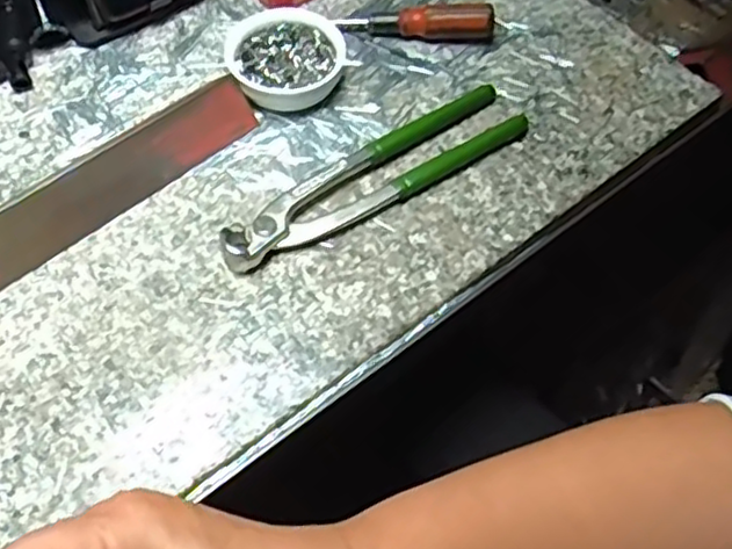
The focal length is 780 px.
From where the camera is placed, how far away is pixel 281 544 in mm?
255

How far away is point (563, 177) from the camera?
1.530 ft

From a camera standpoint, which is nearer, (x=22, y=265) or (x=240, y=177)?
(x=22, y=265)

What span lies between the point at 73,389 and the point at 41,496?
5.2 centimetres

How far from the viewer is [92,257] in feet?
1.375

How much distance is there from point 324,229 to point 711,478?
0.226 metres

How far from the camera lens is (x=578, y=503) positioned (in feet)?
0.969

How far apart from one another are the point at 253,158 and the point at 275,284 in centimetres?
9.0

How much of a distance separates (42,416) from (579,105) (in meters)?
0.365

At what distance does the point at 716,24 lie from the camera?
0.579 metres

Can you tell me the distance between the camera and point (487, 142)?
0.479 meters

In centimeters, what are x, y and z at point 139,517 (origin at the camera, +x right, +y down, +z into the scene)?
(-7.1, 7.6, 24.5)

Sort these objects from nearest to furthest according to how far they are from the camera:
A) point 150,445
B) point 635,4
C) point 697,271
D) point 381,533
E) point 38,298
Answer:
point 381,533 < point 150,445 < point 38,298 < point 635,4 < point 697,271

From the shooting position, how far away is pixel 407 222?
1.456 ft

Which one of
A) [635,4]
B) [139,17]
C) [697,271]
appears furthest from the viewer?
[697,271]

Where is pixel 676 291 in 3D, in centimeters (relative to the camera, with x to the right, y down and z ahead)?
(37.1, 2.0, 95.5)

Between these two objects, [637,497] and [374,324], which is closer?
[637,497]

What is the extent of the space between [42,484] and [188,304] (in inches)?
4.36

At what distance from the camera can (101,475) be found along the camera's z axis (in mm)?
358

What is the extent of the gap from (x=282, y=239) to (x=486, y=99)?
169 mm

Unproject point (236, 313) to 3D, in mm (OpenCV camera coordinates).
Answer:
(-68, 20, 405)

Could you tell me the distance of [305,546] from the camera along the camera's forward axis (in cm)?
25.8

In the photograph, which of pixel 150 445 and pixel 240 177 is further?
pixel 240 177
